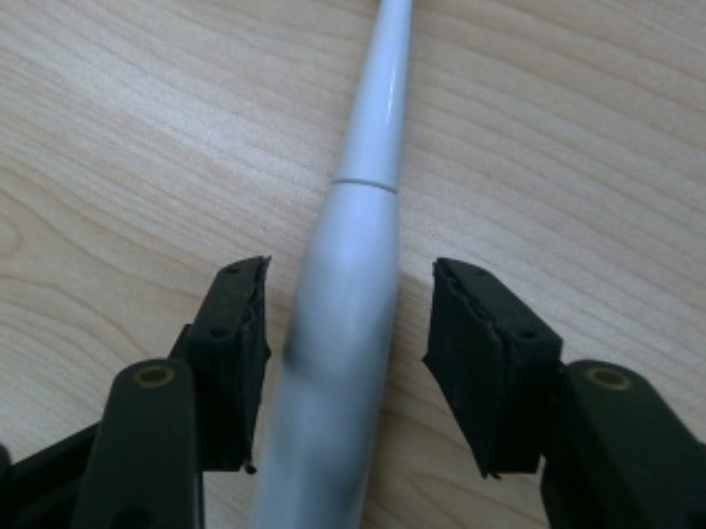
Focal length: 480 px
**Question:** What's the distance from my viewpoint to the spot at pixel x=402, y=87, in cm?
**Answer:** About 11.8 centimetres

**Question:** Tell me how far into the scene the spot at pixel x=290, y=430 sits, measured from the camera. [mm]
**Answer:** About 103 millimetres

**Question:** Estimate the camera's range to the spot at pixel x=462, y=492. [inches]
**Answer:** About 4.8 inches

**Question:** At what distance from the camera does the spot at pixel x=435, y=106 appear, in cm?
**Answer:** About 13.0 centimetres

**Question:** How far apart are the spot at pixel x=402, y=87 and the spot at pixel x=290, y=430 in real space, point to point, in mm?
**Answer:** About 85 millimetres

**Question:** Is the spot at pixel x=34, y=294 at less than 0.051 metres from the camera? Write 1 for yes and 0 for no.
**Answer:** 0

